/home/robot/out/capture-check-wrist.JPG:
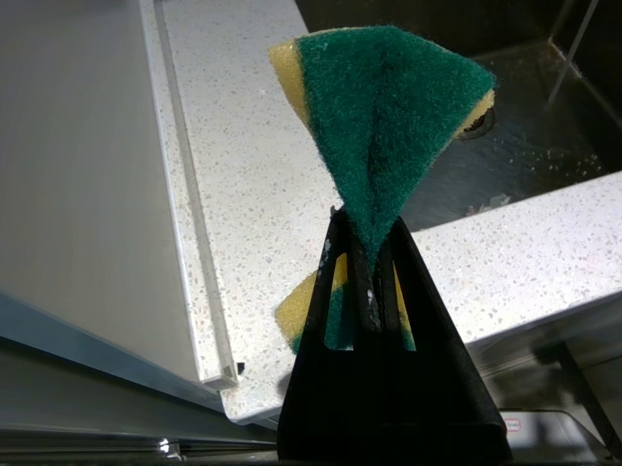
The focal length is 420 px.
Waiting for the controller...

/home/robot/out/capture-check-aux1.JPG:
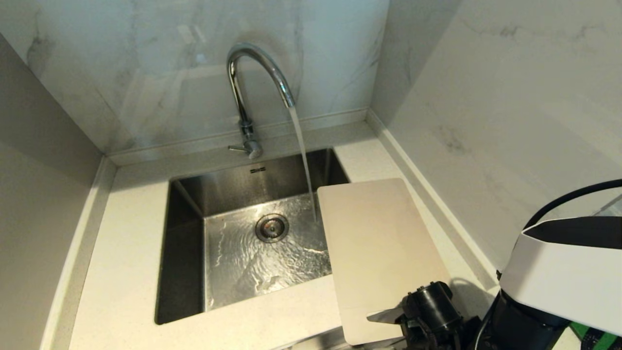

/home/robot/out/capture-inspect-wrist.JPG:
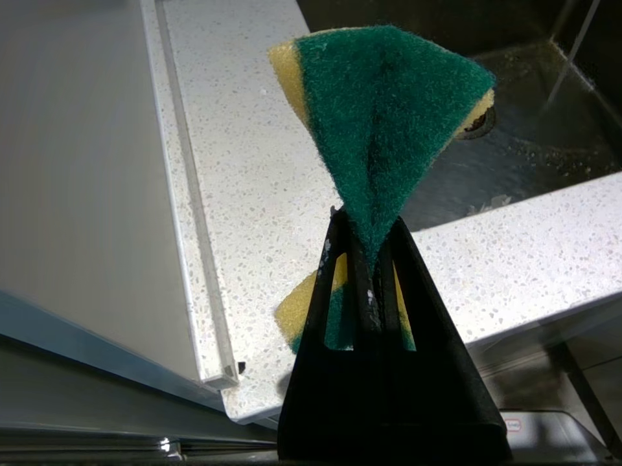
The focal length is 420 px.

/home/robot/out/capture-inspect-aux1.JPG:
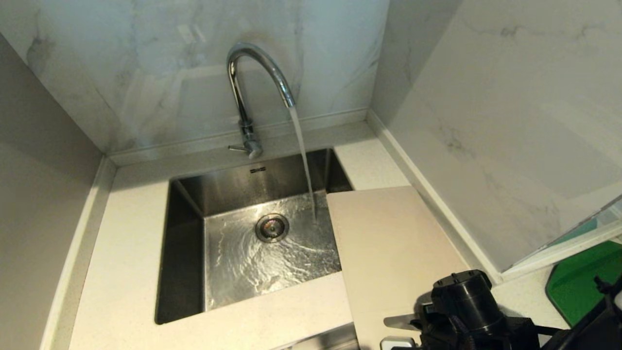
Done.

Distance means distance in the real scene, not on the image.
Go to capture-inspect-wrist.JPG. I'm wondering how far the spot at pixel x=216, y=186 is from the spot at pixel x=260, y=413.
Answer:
204 millimetres
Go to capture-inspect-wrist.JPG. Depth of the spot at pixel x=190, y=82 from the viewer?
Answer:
466 millimetres
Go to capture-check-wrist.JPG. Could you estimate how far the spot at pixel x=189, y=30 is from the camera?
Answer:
510 millimetres
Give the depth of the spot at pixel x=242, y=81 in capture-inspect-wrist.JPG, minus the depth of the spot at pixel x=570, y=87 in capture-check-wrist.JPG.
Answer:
-263 millimetres
